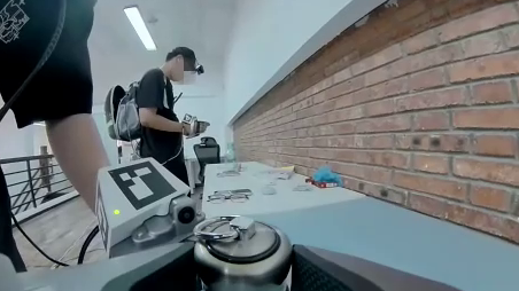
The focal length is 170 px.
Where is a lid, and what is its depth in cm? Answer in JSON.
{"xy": [235, 238], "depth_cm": 7.9}
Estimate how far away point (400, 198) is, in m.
0.438
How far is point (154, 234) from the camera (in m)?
0.137
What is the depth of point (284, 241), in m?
0.083
